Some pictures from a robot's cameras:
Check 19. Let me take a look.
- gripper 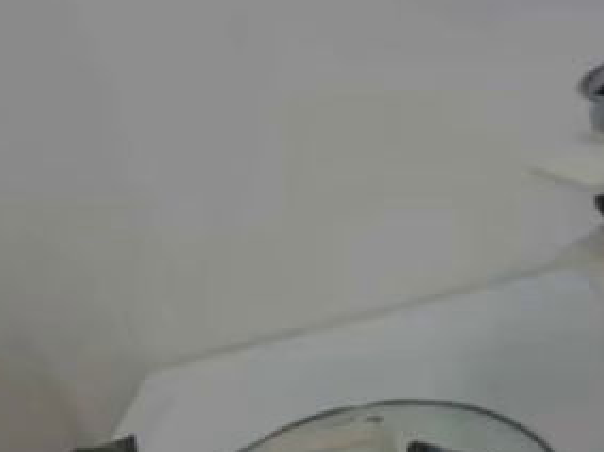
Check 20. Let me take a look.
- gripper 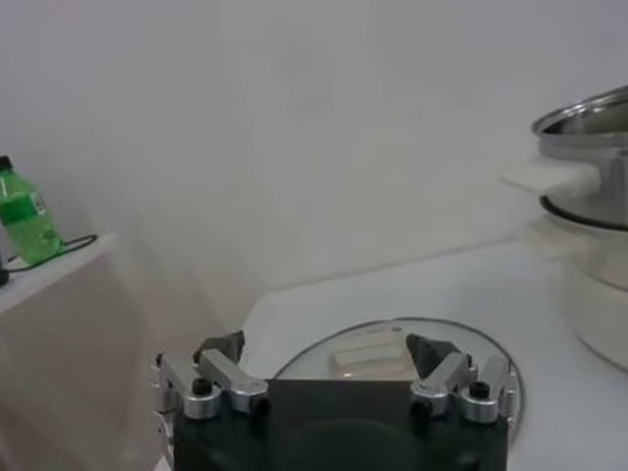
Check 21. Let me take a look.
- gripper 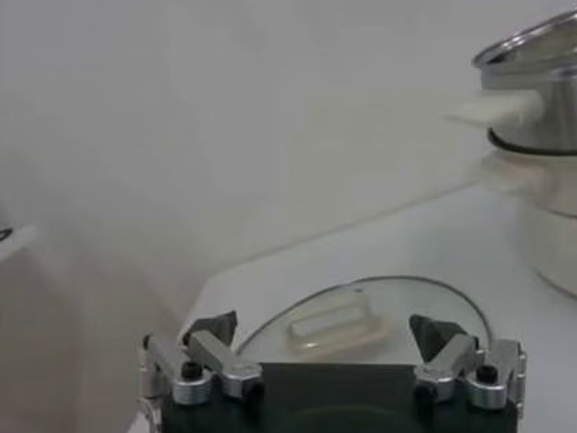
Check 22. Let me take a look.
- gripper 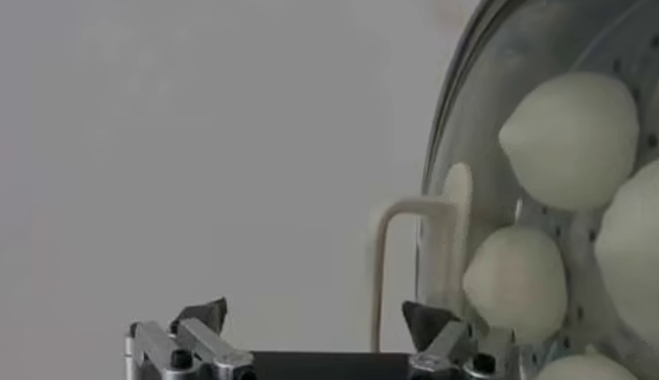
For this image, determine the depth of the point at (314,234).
50.7 cm
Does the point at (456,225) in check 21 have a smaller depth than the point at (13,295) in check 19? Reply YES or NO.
YES
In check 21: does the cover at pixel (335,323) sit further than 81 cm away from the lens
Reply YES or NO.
NO
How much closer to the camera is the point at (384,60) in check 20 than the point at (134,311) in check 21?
21.2 cm
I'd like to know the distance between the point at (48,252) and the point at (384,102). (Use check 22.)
40.4 cm
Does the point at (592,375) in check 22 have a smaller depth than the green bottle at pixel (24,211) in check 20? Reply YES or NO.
YES
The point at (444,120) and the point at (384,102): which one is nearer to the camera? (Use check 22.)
the point at (444,120)
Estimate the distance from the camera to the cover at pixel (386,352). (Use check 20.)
42.8 cm
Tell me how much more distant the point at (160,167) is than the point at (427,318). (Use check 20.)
21.7 cm
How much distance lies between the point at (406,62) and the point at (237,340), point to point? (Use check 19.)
34.6 cm
